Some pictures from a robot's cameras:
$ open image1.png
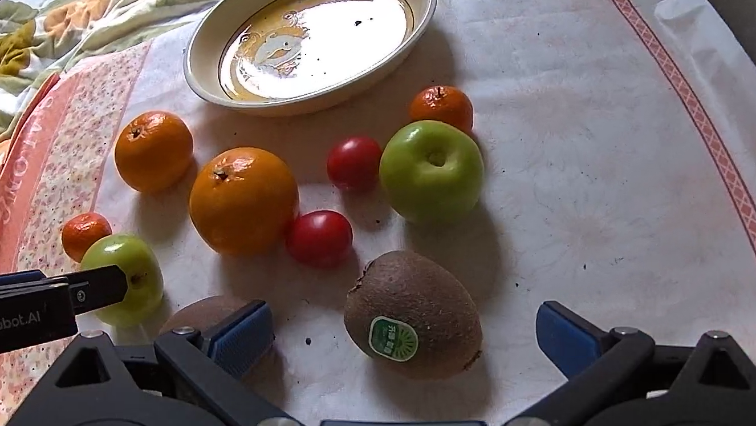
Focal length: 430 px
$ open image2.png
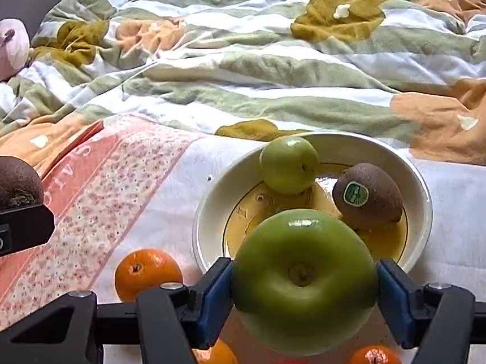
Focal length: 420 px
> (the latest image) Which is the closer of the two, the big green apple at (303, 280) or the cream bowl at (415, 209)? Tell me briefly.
The big green apple sits closer.
